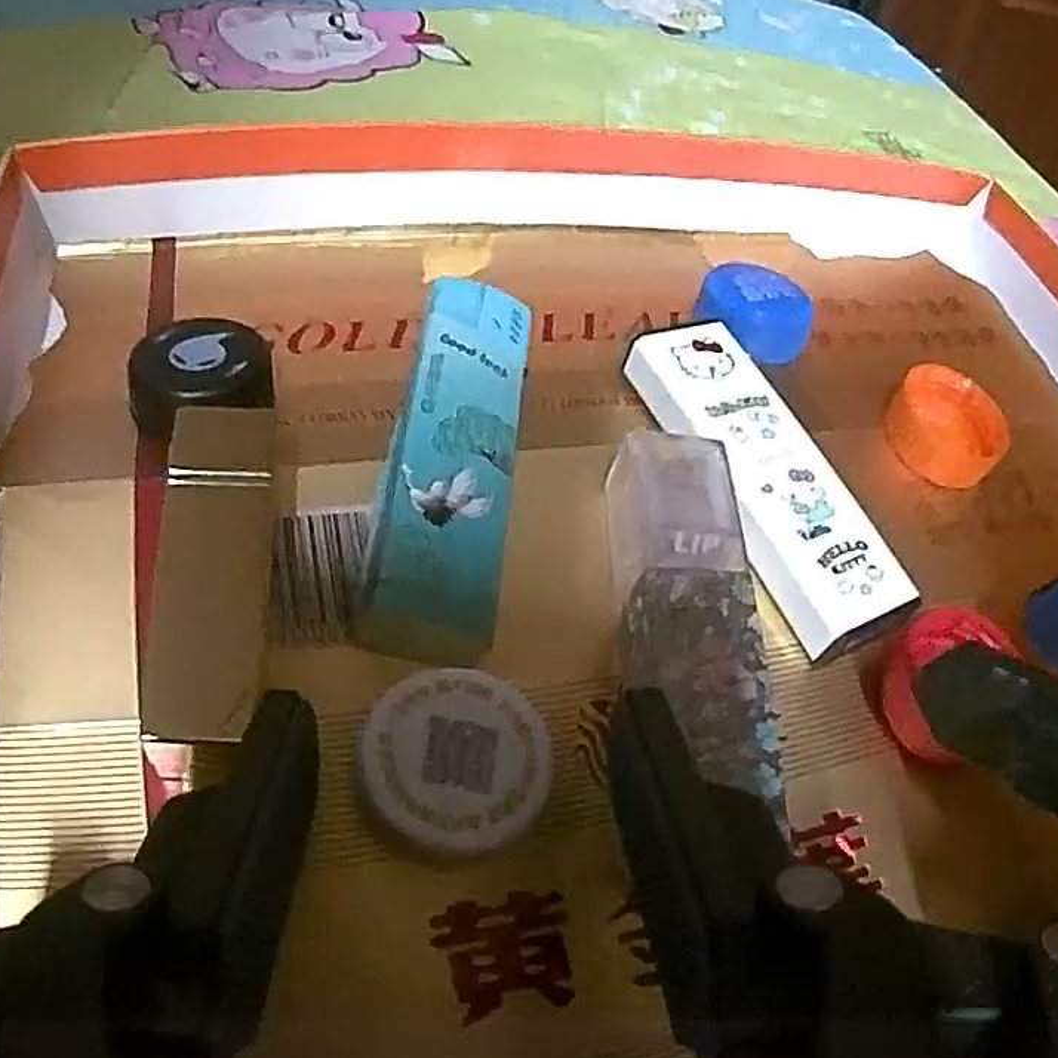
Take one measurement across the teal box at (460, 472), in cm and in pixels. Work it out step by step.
Actual size ≈ 2.2 cm
Edges: (386, 459), (511, 482)
Apparent size = √((511 − 386)² + (482 − 459)²) = 127 px
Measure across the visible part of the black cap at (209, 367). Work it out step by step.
Actual size ≈ 2.9 cm
Edges: (129, 394), (270, 348)
Apparent size = √((270 − 129)² + (394 − 348)²) = 148 px
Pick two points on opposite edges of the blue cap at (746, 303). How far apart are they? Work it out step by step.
Actual size ≈ 3.2 cm
Edges: (704, 274), (808, 345)
Apparent size = √((808 − 704)² + (345 − 274)²) = 126 px
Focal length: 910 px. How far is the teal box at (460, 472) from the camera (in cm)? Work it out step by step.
Distance = focal length × actual size / apparent size = 910 × 2.2 / 127 = 15.8 cm
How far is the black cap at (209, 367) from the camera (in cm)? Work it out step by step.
Distance = focal length × actual size / apparent size = 910 × 2.9 / 148 = 17.8 cm
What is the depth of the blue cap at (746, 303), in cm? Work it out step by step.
Distance = focal length × actual size / apparent size = 910 × 3.2 / 126 = 23.1 cm
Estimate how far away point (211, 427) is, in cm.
14.9
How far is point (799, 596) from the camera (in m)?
0.159
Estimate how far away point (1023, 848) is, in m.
0.140
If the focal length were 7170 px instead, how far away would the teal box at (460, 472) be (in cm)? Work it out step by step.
Distance = focal length × actual size / apparent size = 7170 × 2.2 / 127 = 124.2 cm
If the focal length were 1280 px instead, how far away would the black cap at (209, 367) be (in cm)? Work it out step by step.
Distance = focal length × actual size / apparent size = 1280 × 2.9 / 148 = 25.1 cm
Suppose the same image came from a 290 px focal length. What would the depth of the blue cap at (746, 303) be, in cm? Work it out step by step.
Distance = focal length × actual size / apparent size = 290 × 3.2 / 126 = 7.4 cm
